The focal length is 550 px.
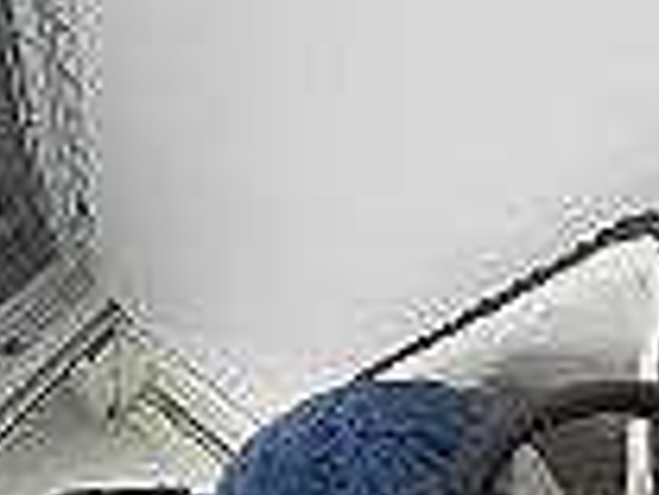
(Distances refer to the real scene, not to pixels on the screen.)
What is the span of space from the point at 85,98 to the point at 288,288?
17.19 inches

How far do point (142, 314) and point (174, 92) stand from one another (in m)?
0.87

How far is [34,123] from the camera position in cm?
99.7

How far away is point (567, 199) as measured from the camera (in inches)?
19.65

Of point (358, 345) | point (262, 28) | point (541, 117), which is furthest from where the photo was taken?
point (358, 345)

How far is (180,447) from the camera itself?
2.61 metres

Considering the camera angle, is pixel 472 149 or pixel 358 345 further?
pixel 358 345

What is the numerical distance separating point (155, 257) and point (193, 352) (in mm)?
390

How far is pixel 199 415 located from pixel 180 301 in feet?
5.00

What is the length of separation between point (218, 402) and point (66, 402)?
4.506ft

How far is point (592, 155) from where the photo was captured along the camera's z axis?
453 millimetres

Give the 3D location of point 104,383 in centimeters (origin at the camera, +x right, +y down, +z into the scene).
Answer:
(-87.5, 53.3, 222.2)

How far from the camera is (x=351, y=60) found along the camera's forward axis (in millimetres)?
536

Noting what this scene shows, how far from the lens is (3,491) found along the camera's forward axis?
2399 millimetres

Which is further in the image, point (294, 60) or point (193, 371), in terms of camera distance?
point (193, 371)

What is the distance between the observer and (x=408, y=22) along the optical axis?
1.541 feet

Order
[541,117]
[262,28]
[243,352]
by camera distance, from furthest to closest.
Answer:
[243,352] → [262,28] → [541,117]

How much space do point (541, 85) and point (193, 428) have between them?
253.4 centimetres

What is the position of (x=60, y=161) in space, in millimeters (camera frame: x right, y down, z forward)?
(-506, -162, 1077)

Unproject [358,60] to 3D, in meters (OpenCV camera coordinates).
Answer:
(0.028, -0.180, 0.532)

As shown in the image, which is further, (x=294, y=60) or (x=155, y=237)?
(x=155, y=237)

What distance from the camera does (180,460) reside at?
2621 millimetres

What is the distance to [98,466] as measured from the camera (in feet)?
8.31
